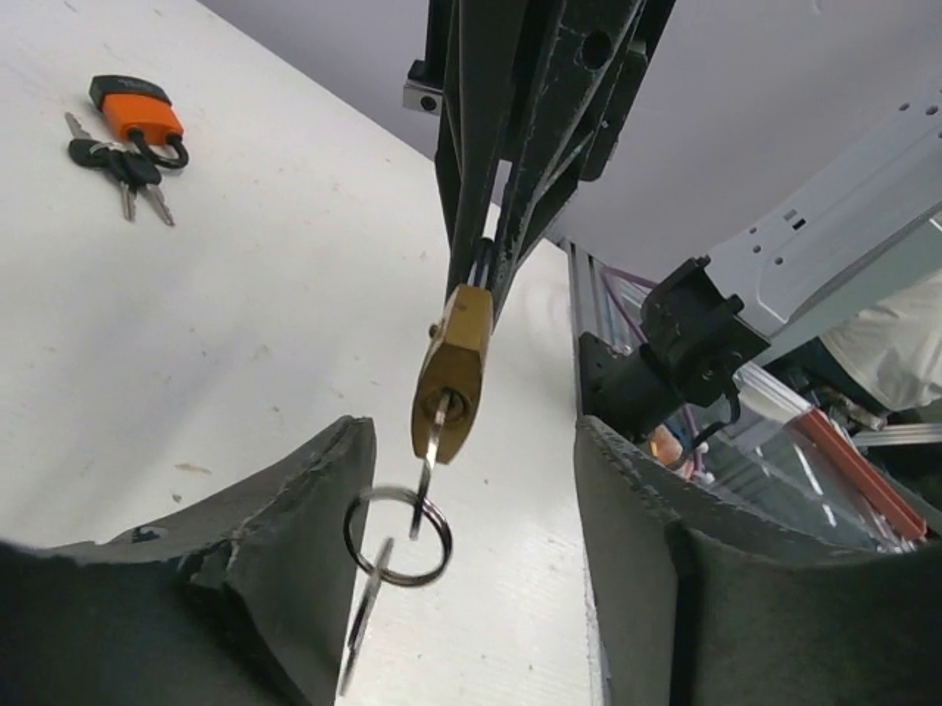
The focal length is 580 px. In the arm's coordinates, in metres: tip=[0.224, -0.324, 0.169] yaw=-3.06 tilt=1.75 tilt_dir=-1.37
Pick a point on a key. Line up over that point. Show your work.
Key: pixel (144, 177)
Spot straight below the gripper: (274, 654)
Offset right in the picture: about -0.164 m
Offset up in the picture: about 0.233 m
Picture right, in the arm's axes = (cos(yaw), sin(yaw)) = (cos(-3.06), sin(-3.06)) = (-0.997, -0.082)
Picture up, in the arm's axes = (-sin(yaw), cos(yaw)) = (0.082, -0.997)
Move = offset right * picture right + offset up * picture up = -0.164 * (-0.997, -0.082) + 0.233 * (0.082, -0.997) = (0.183, -0.219) m
New position = tip + move = (0.224, -0.324) + (0.183, -0.219) = (0.407, -0.543) m
Distance to move = sqrt(0.183^2 + (-0.219)^2) = 0.285 m
Already lined up (within 0.02 m)? 0.285 >= 0.02, so no
